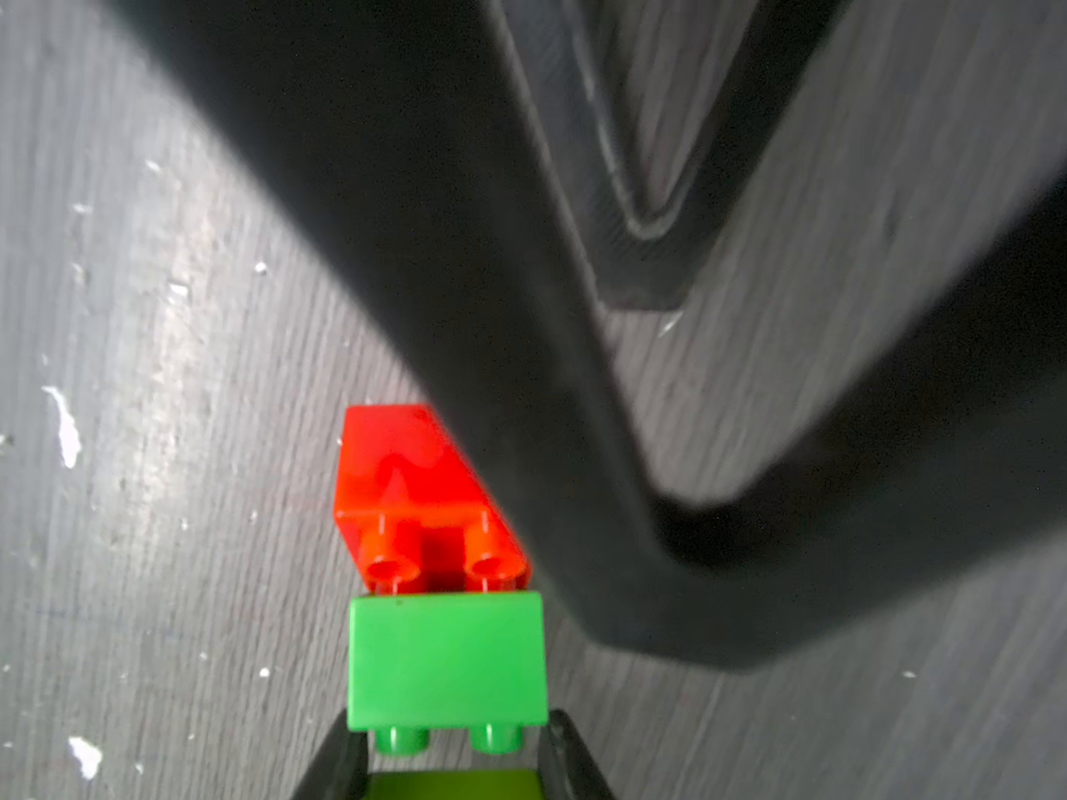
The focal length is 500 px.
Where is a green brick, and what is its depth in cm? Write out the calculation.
Position in the image: (444, 654)
Endpoints: (349, 677), (545, 672)
Size in pixels = √((545 - 349)² + (677 - 672)²) = 196 px
Physical size ≈ 3.1 cm
Distance = focal length × physical size / size in pixels = 500 × 3.1 / 196 = 7.9 cm
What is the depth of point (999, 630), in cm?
11.7
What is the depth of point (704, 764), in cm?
12.3
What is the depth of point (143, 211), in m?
0.10
